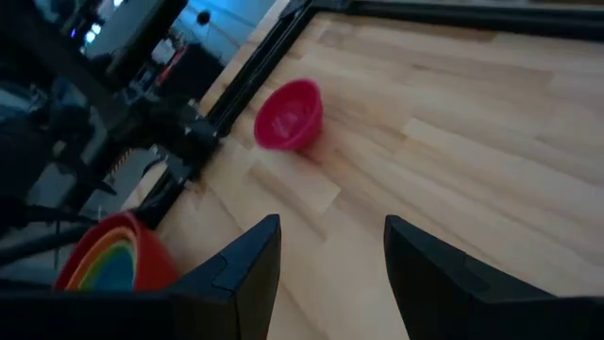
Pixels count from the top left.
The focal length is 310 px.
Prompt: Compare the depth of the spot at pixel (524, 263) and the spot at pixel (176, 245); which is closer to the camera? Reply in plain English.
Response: The spot at pixel (524, 263), I think.

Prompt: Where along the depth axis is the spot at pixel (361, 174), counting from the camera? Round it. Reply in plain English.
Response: Roughly 38 cm from the viewpoint.

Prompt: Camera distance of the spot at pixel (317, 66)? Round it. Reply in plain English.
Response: It's about 53 cm away.

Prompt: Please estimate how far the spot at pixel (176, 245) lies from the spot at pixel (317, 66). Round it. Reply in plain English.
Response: Close to 39 cm.

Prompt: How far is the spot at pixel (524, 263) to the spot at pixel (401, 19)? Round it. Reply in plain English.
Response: Best guess: 37 cm.

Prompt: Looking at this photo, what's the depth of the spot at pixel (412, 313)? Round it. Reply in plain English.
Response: It's about 8 cm away.

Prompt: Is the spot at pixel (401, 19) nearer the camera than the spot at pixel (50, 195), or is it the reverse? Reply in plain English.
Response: The nearer one is the spot at pixel (401, 19).

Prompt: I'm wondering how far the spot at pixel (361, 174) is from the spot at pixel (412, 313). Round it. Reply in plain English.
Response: Roughly 30 cm in a straight line.

